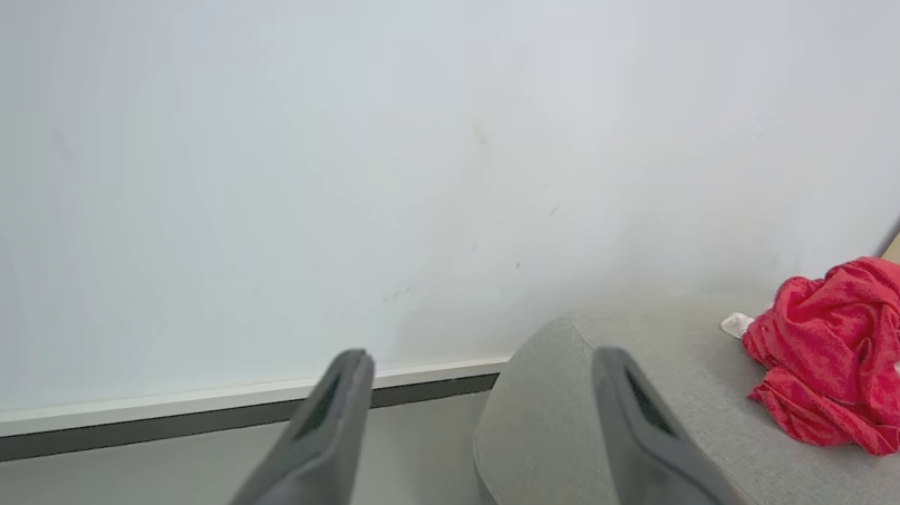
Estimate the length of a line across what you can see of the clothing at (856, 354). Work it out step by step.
Real size ≈ 16.0 cm
Endpoints: (832, 445), (882, 260)
Size in the image = √((882 - 832)² + (445 - 260)²) = 192 px
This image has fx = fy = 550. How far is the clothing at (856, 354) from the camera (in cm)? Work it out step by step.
Depth = focal length · real size / size in the image = 550 · 16.0 / 192 = 45.8 cm
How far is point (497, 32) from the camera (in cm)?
61.1
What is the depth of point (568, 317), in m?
0.600
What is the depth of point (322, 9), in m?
0.509
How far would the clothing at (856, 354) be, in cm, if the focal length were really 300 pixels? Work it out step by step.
Depth = focal length · real size / size in the image = 300 · 16.0 / 192 = 25.0 cm
